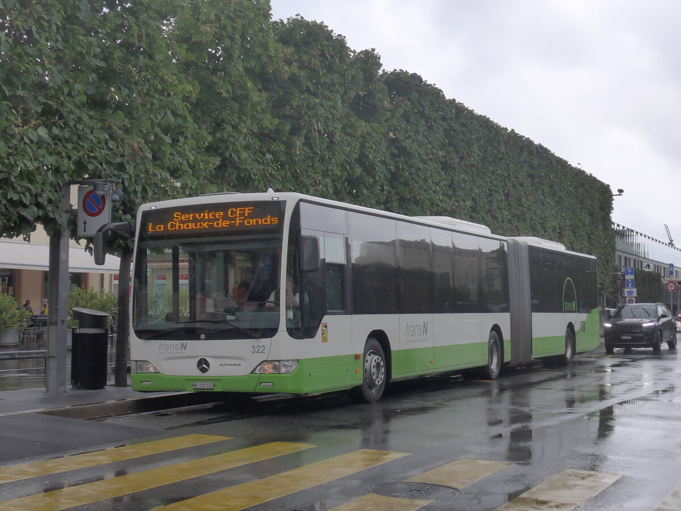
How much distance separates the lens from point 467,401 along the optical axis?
13.8 metres

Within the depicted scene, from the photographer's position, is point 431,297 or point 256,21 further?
point 256,21

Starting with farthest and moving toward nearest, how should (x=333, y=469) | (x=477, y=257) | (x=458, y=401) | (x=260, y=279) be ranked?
(x=477, y=257) > (x=458, y=401) > (x=260, y=279) > (x=333, y=469)

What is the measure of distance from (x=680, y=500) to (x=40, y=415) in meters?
7.70

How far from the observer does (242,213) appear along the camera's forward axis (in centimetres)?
1195

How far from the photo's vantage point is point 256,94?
61.2ft

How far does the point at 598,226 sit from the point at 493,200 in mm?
14977

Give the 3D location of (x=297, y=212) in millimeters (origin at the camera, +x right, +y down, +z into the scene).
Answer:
(-577, -577, 11828)

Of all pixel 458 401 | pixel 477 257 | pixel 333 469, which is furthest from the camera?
pixel 477 257

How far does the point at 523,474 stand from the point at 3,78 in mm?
8681

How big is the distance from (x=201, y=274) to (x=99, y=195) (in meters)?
2.21

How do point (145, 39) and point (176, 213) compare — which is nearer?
point (176, 213)

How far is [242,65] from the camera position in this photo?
61.1 ft

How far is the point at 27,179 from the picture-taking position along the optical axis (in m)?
12.3

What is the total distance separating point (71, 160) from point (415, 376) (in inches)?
256

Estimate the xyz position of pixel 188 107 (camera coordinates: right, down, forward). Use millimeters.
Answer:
(-2817, -2754, 16312)

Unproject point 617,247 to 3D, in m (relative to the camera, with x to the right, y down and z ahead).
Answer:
(23.85, -0.71, 75.62)

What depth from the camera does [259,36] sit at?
1877 centimetres

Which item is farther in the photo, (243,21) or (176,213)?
(243,21)

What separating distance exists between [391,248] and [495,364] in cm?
575

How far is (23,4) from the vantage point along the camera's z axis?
12.3 meters

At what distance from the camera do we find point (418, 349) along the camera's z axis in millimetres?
14969

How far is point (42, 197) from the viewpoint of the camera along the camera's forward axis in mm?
12422
